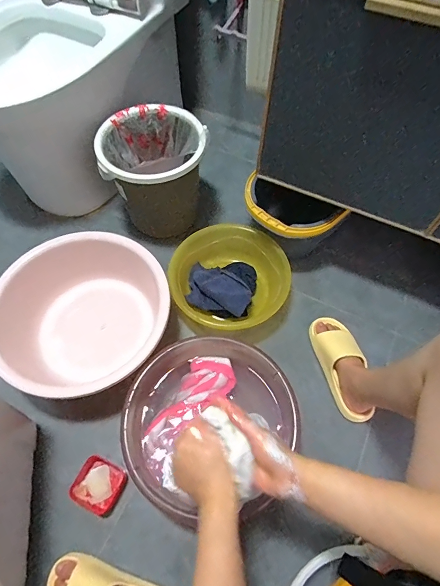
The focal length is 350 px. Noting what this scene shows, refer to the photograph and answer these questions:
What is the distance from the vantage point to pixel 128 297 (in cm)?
89.9

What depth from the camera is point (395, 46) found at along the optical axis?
0.51 metres

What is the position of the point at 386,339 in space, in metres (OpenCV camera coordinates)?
(0.425, 0.120, 0.887)

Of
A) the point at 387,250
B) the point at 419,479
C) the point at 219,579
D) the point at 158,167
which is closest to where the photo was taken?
the point at 219,579

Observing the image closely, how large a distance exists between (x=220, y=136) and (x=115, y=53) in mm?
417

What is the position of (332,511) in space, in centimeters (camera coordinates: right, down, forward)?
(12.4, 24.1, 38.2)

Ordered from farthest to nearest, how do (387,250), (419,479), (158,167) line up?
(387,250), (158,167), (419,479)

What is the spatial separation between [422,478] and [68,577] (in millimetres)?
625

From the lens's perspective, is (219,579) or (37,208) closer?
(219,579)

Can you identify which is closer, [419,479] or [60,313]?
[419,479]

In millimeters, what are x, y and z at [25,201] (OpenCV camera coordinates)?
(-582, -273, 1036)

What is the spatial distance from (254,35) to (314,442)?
32.21 inches

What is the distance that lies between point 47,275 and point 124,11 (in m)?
0.65

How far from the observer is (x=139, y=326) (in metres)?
0.92

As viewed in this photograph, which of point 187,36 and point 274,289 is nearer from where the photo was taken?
point 274,289

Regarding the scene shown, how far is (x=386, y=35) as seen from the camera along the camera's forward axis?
1.641 feet

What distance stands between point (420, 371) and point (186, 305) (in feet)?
1.68

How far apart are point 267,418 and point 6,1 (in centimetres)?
116.0

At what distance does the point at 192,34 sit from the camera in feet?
3.34

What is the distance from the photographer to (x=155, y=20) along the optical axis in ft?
2.88

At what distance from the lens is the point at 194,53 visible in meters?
1.05

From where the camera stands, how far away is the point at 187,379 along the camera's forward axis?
0.76 m

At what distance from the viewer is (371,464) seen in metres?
0.73
